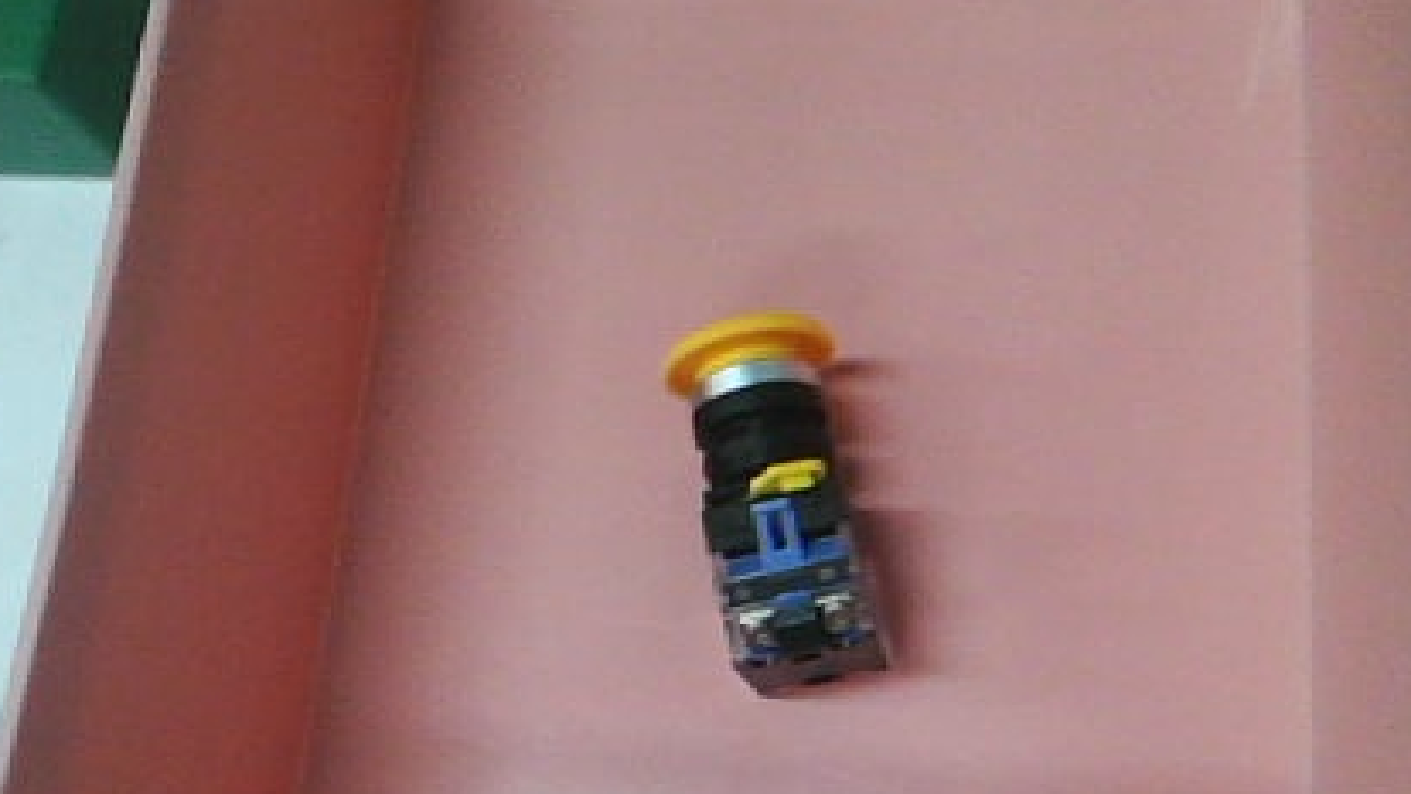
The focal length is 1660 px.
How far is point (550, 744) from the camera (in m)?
0.348
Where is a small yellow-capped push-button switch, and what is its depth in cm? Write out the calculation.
Position in the image: (775, 519)
Edge pixels: (739, 318), (823, 683)
Size in the image = √((823 − 739)² + (683 − 318)²) = 375 px
Actual size ≈ 7.4 cm
Depth = focal length × actual size ÷ size in the image = 1660 × 7.4 ÷ 375 = 32.8 cm
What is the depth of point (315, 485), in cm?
37.7
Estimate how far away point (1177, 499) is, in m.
0.334
